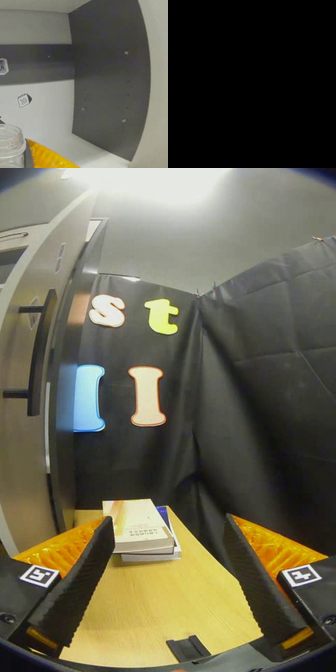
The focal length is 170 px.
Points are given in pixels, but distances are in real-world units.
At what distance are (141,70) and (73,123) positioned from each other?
33.3 cm

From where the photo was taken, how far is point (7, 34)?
1.308 feet

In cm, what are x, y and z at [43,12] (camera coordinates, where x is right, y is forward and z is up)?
(-11.0, 46.3, 24.9)

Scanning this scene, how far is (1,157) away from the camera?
105 millimetres

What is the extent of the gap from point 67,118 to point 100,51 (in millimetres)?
271

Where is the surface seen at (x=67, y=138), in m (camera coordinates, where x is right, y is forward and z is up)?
(-0.039, 0.546, -0.208)

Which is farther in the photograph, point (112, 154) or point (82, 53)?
point (82, 53)

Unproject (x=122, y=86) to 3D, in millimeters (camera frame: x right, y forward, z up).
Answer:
(92, 385, -8)

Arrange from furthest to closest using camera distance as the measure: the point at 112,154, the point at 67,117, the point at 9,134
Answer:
1. the point at 67,117
2. the point at 112,154
3. the point at 9,134

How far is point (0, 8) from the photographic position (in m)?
0.37

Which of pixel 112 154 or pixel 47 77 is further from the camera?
pixel 47 77

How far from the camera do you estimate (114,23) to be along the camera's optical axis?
0.37m

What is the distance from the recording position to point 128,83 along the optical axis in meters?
0.37

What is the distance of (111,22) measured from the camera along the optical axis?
0.38m

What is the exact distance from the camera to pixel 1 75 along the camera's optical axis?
15.78 inches

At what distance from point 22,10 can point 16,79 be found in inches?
9.22

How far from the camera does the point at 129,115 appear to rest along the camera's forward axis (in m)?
0.37

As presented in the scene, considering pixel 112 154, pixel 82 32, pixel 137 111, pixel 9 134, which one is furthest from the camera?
pixel 82 32

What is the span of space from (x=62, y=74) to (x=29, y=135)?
23.5cm

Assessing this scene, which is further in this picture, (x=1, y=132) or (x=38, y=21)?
(x=38, y=21)

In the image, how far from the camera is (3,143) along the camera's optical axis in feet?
0.37

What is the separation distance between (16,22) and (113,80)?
319mm

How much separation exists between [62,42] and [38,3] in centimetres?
16.0
